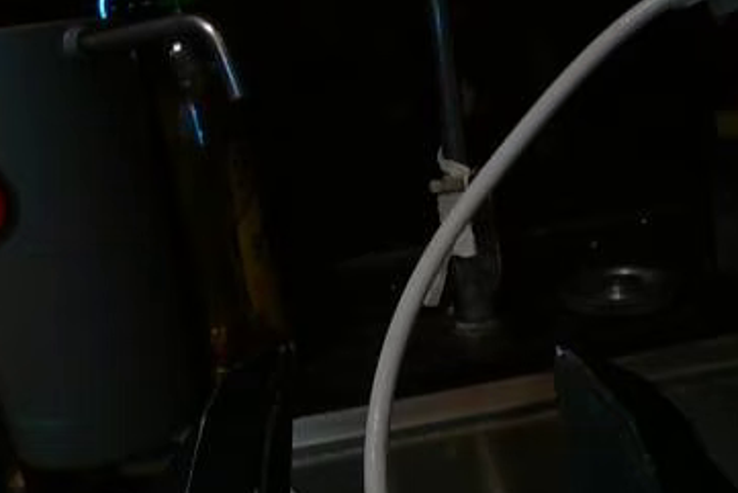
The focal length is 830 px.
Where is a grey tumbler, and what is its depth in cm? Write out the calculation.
Location: (37, 136)
Opposite edges: (2, 30), (138, 455)
Apparent size = √((138 − 2)² + (455 − 30)²) = 446 px
Actual size ≈ 24.8 cm
Depth = focal length × actual size / apparent size = 830 × 24.8 / 446 = 46.2 cm
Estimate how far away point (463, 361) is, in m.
0.545
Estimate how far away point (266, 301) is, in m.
0.546
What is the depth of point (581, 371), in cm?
10.3
